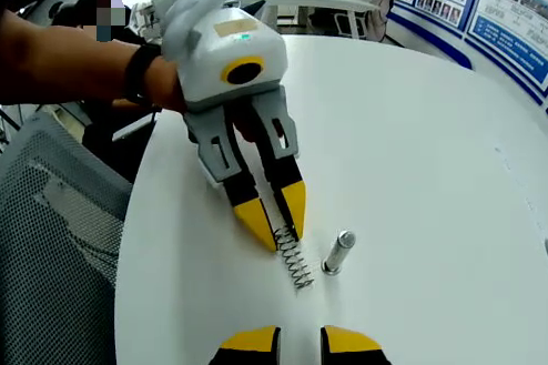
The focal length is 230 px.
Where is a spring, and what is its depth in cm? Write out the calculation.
Position in the image: (288, 247)
Edges: (279, 228), (306, 287)
Apparent span = √((306 − 279)² + (287 − 228)²) = 65 px
Actual span ≈ 5.5 cm
Depth = focal length × actual span ÷ apparent span = 230 × 5.5 ÷ 65 = 19.5 cm
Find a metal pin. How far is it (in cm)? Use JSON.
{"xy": [345, 242], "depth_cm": 14.3}
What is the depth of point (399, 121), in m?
0.311
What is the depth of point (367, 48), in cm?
49.2
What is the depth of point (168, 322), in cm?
15.8
